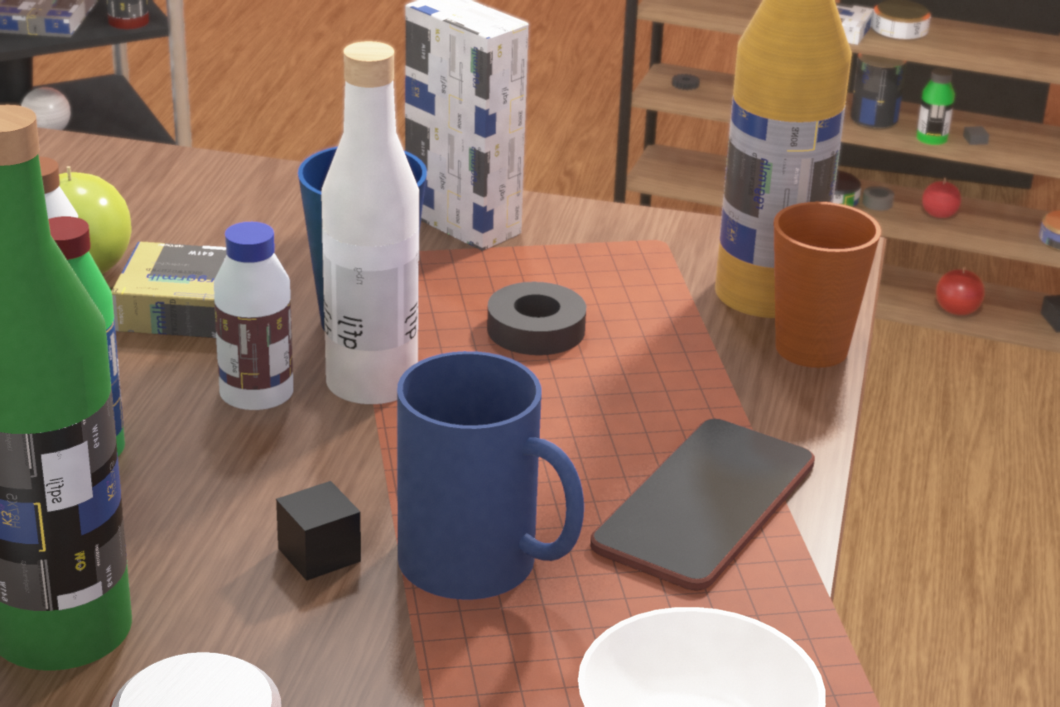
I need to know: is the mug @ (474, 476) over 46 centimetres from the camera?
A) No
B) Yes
B
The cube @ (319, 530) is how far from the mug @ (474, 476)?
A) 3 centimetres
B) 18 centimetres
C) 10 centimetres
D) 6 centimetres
C
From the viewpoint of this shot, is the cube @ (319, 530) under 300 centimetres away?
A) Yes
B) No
A
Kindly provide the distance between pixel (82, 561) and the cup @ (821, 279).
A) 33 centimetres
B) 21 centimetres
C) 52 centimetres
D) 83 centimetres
C
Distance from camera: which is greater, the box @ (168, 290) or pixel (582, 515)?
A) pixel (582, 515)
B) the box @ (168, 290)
B
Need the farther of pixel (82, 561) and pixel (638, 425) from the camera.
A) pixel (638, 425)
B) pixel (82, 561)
A
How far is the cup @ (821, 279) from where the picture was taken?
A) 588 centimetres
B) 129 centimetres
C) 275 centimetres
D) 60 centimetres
B
